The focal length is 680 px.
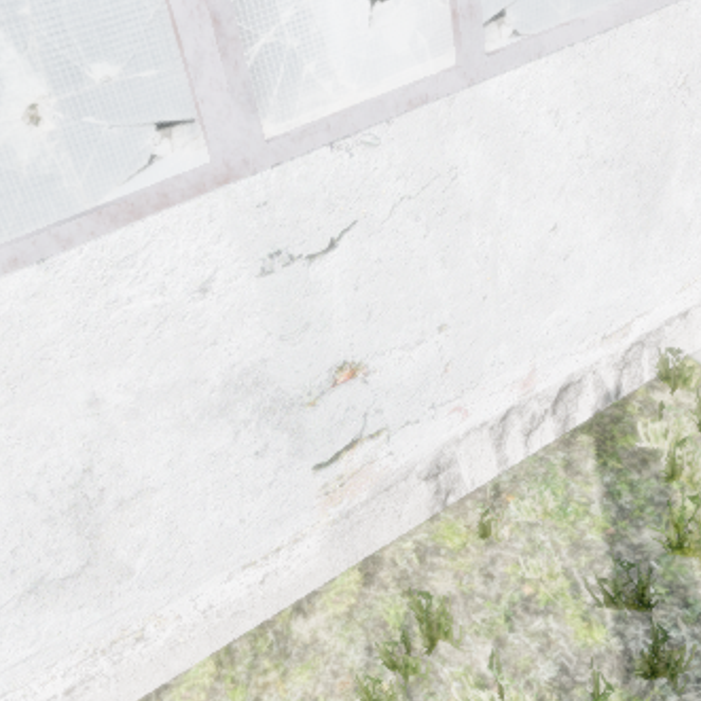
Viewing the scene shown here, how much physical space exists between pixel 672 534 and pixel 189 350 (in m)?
2.90

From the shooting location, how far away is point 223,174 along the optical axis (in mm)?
2933

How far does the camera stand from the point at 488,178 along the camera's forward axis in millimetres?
3774

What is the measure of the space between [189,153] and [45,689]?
30.0ft

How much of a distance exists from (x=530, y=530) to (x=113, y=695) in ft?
8.62

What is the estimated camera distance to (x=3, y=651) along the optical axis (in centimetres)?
345

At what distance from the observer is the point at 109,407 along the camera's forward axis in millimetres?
3132

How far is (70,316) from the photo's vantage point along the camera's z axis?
9.23ft

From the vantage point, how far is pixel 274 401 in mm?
3665

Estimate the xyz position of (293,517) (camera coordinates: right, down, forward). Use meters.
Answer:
(-0.37, 0.92, 4.15)

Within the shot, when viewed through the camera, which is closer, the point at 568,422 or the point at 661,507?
the point at 661,507

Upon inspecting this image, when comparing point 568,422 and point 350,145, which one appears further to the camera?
point 568,422

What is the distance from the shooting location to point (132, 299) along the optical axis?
2.94 meters

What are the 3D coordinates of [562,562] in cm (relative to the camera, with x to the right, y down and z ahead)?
(112, 112, 431)

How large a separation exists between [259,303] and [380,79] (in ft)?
34.2

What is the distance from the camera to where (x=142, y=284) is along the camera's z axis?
2.93 metres

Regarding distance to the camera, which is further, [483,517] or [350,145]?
[483,517]

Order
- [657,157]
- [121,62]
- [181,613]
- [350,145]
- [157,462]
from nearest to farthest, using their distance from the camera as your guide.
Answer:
[350,145] → [157,462] → [181,613] → [657,157] → [121,62]

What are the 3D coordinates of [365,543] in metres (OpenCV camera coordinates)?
(0.04, 1.15, 4.60)

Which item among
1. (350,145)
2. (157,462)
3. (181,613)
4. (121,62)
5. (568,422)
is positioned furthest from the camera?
(121,62)

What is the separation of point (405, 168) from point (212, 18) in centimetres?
128

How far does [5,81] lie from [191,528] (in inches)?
266

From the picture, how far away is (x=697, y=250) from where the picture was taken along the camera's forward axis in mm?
5152
